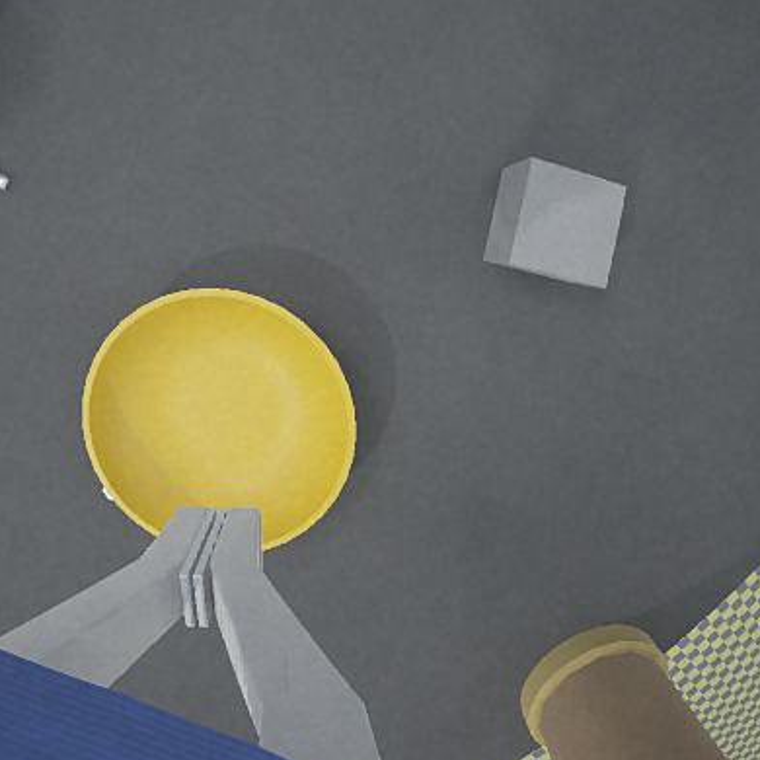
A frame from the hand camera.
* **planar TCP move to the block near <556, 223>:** 11.1 cm right, 7.1 cm up
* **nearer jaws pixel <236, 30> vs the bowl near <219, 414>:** the bowl
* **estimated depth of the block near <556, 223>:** 22.3 cm
